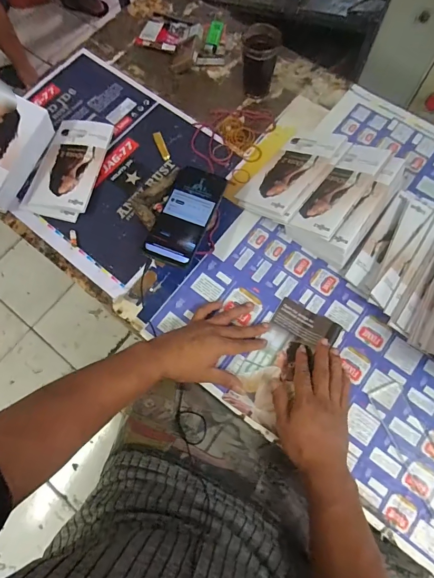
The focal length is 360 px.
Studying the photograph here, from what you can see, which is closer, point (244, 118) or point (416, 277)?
point (416, 277)

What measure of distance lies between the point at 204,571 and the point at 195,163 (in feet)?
1.840

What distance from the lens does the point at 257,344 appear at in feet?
1.654

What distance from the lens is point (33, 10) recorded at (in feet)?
5.774

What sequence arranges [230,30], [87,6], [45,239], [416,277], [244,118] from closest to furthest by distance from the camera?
[416,277]
[45,239]
[244,118]
[230,30]
[87,6]

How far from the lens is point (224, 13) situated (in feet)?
2.466

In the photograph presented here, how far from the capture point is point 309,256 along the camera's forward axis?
561 mm

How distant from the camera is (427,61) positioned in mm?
611

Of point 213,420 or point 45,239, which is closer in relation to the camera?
point 213,420

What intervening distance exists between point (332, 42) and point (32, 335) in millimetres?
1250

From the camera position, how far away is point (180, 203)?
1.757ft

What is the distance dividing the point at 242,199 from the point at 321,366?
0.292 metres

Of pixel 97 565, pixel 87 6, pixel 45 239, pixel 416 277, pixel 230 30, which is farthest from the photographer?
pixel 87 6

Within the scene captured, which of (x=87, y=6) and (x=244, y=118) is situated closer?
(x=244, y=118)

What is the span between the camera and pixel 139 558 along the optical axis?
0.300m

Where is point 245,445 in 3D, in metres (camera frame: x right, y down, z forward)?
(0.040, 0.222, 0.505)

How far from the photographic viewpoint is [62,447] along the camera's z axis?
1.183 feet

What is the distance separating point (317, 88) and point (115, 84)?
0.384 meters

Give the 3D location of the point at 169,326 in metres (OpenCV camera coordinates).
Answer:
(-0.070, 0.056, 0.533)

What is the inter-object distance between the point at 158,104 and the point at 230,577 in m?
0.705

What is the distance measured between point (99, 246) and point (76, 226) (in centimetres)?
5.4

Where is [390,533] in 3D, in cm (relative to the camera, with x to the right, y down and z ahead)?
(21.5, 30.2, 44.1)

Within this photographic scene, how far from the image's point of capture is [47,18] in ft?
5.740
